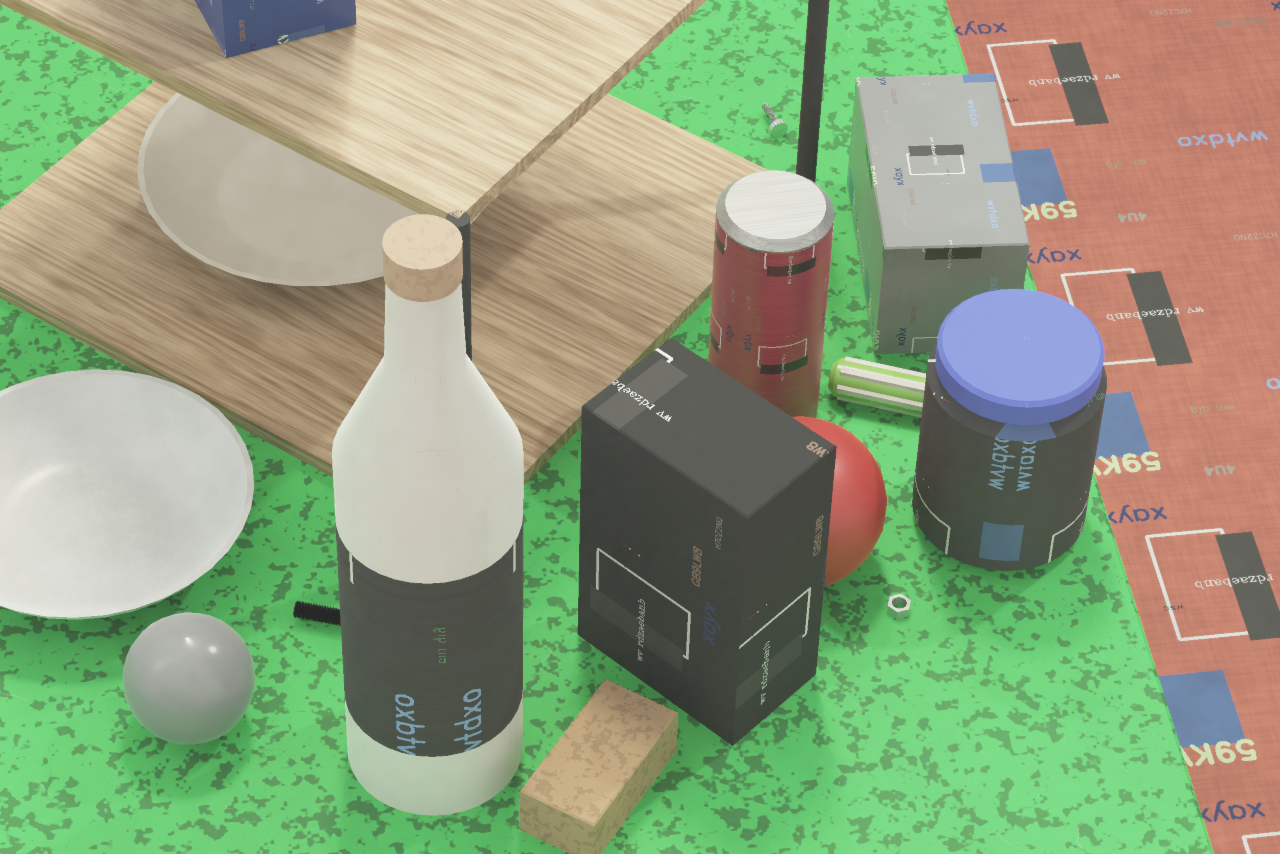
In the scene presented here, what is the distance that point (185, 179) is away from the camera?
1.823m

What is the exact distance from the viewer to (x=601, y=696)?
1.593m

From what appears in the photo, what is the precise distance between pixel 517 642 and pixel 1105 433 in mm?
1408

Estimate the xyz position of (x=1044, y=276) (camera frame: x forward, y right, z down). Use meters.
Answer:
(3.002, 0.328, -0.122)

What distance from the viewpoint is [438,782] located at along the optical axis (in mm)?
1566

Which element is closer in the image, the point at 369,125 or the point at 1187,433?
the point at 369,125

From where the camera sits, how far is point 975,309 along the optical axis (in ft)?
5.392

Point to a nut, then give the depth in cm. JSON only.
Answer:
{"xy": [898, 601], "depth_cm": 166.9}

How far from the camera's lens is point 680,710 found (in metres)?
1.625

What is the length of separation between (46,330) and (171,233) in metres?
0.076

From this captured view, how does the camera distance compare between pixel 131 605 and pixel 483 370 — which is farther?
pixel 483 370

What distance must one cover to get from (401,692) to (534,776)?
76mm

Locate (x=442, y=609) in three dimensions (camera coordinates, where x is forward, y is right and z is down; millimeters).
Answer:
(1485, -79, 73)

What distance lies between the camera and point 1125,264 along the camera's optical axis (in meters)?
3.014

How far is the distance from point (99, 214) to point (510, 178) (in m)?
0.333

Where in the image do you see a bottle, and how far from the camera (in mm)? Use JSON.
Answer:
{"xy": [429, 549], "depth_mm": 1459}

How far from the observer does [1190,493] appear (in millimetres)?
2840

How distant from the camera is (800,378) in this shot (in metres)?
1.704

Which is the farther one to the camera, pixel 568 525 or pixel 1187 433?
pixel 1187 433
